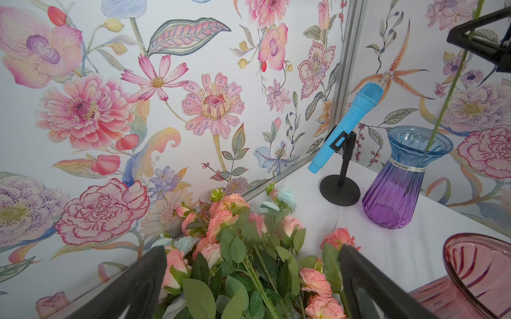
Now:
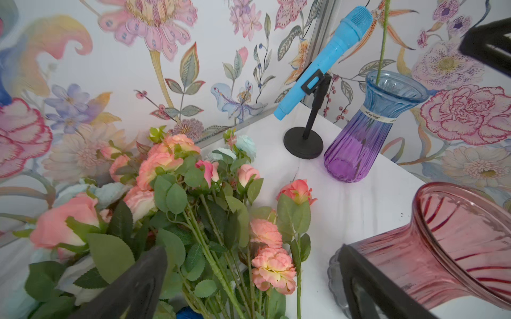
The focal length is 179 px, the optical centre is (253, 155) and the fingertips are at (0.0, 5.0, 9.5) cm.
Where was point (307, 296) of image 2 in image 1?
out of view
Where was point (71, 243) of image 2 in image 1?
[172, 286]
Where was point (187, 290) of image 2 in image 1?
out of view
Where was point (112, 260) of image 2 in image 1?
[199, 301]
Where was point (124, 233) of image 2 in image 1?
[203, 279]
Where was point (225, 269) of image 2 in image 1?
[282, 316]
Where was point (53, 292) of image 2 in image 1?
out of view
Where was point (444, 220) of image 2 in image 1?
[485, 270]
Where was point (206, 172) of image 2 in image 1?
[257, 225]
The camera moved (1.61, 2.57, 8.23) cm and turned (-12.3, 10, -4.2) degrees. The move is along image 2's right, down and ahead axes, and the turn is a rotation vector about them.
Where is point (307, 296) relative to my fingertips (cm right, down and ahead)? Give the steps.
Same point in image 1: out of view, so can't triangulate
Estimated depth ≈ 28.7 cm
Right of the camera ≈ 8.7 cm
Down from the camera ≈ 21.2 cm
Offset = (right, down, depth) - fingertips = (8.7, 21.2, 28.7) - (0.0, 5.0, 9.5) = (8.7, 16.2, 19.2) cm
Is that point where the fingertips would close? no
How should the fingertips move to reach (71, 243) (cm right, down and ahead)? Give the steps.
Same point in image 1: (172, 286)
Lens distortion: small
With the camera's turn undone = (172, 286) rotated by (12.3, -10, 4.2) degrees = (136, 237)
Disparity in x = 136 - 71 = 65 px
Pixels from centre = 136 - 253 = -117 px
Depth = (focal length × move right - pixels from centre × move ahead) / disparity = (179 × 1.61 - (-117) × 8.23) / 65 = (288.19 - (-962.91)) / 65 = 1251.1 / 65 = 19.2 cm
Right of the camera ≈ -19.5 cm
Down from the camera ≈ 8.9 cm
Offset = (right, down, depth) - fingertips = (-19.5, 8.9, 19.2) - (0.0, 5.0, 9.5) = (-19.5, 3.9, 9.7) cm
Is that point where the fingertips would close? no
